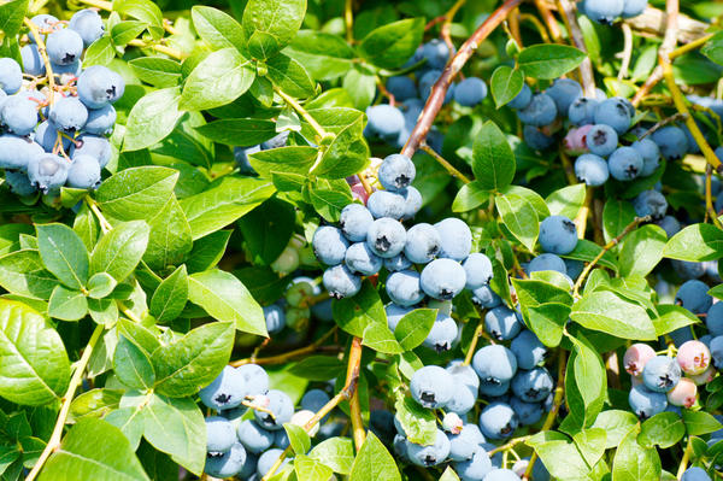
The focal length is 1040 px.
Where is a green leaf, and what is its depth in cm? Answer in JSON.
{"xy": [224, 203], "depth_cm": 38.3}
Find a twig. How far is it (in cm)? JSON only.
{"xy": [605, 250], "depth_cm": 40.7}
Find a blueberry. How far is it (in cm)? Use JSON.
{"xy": [224, 389], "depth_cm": 35.4}
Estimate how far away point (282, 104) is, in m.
0.393
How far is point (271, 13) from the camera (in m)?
0.369
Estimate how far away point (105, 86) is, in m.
0.364
